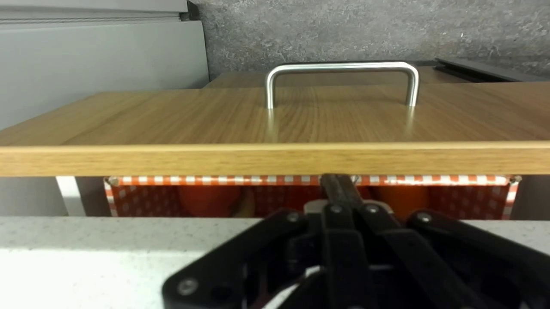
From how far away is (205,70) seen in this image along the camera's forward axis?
0.93m

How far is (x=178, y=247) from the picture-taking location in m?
0.16

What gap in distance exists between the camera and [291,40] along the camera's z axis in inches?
36.30

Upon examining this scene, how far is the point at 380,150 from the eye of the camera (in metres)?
0.16

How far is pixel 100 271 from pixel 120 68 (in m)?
0.40

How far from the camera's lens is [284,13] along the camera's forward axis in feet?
2.94

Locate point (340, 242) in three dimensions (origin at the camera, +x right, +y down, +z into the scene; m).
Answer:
(0.020, 0.027, 0.098)

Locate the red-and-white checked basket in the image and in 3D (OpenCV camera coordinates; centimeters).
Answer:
[257, 180], at (-1.0, 1.4, 17.5)

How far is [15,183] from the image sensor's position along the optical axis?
0.30 meters

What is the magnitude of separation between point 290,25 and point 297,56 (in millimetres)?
88

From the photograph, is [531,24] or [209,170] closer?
[209,170]

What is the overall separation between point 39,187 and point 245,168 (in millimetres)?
275

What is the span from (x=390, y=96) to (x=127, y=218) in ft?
0.68

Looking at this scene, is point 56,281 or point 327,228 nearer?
point 327,228

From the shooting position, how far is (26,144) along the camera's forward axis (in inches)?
6.94

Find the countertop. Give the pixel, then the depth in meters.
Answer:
(107, 244), 0.158 meters

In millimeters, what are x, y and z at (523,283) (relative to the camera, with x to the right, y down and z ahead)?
(73, 38, 93)

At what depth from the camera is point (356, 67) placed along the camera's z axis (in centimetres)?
21.5

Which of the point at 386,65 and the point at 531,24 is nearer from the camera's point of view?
the point at 386,65
